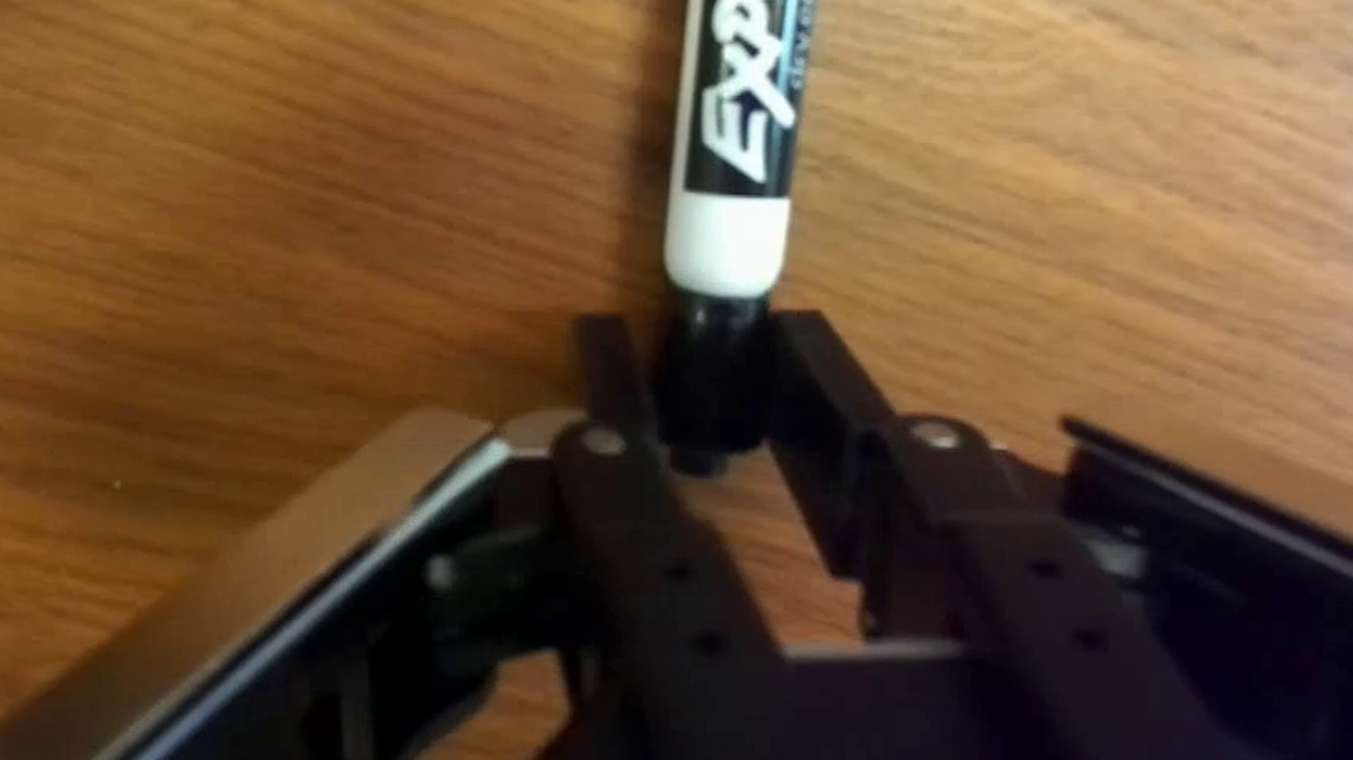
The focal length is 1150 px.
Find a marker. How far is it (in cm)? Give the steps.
Location: (711, 245)
Opposite edges: (682, 72), (804, 85)
Size in the image = √((804 − 682)² + (85 − 72)²) = 123 px
Physical size ≈ 1.7 cm
Distance from the camera = focal length × physical size ÷ size in the image = 1150 × 1.7 ÷ 123 = 15.9 cm
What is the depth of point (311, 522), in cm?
11.4
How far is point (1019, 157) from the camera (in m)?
0.181
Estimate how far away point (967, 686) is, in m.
0.092
